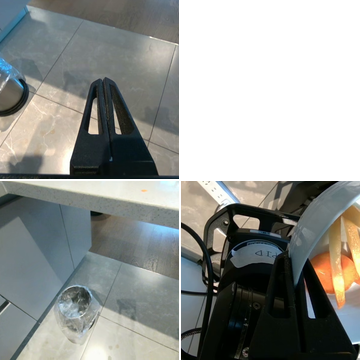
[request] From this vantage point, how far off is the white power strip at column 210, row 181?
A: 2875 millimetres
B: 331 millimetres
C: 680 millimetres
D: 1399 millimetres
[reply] C: 680 millimetres
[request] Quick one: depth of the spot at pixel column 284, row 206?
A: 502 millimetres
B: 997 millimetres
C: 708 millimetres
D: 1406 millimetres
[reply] C: 708 millimetres
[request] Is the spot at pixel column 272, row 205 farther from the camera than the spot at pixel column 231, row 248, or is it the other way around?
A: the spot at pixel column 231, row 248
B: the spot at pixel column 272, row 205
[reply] B: the spot at pixel column 272, row 205
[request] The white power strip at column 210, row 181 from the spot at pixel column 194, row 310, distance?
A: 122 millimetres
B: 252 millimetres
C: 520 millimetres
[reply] C: 520 millimetres
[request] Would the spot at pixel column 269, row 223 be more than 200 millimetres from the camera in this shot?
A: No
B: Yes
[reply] B: Yes
